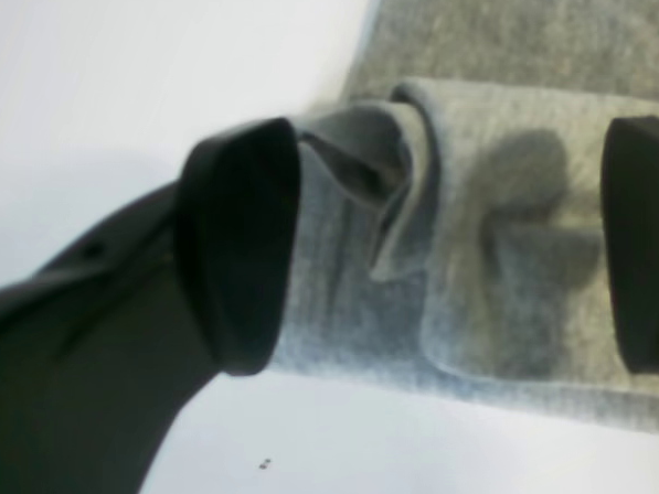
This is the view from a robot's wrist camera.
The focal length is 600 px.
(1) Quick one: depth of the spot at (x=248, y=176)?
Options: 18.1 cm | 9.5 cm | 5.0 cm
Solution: 9.5 cm
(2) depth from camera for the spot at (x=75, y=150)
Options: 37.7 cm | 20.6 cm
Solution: 20.6 cm
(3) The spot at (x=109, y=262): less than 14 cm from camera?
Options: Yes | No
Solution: Yes
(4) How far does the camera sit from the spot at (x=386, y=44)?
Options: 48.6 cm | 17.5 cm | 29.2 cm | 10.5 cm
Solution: 17.5 cm
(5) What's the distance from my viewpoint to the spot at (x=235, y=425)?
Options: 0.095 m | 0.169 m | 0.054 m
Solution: 0.169 m
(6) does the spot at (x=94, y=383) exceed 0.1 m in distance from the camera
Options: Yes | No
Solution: No
